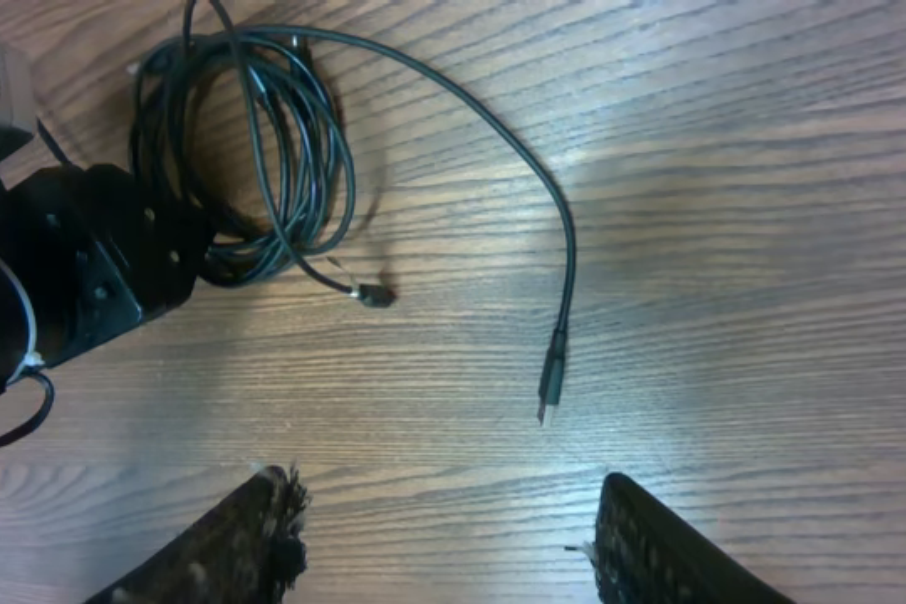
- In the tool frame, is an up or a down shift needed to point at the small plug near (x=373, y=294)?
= down
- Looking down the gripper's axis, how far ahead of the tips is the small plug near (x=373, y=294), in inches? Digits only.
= 7.7
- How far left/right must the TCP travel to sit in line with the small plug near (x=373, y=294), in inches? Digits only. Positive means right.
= -1.8
